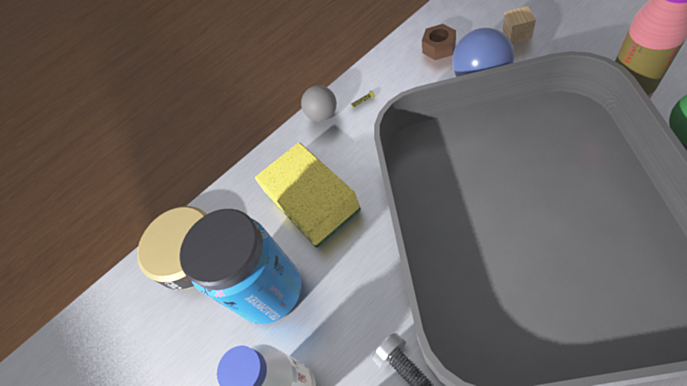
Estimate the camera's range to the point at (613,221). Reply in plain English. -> Close to 38.7 cm.
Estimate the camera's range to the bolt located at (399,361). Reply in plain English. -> Close to 34.8 cm.
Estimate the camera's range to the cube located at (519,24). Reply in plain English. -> Close to 50.3 cm.
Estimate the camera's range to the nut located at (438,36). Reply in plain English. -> Close to 54.6 cm.
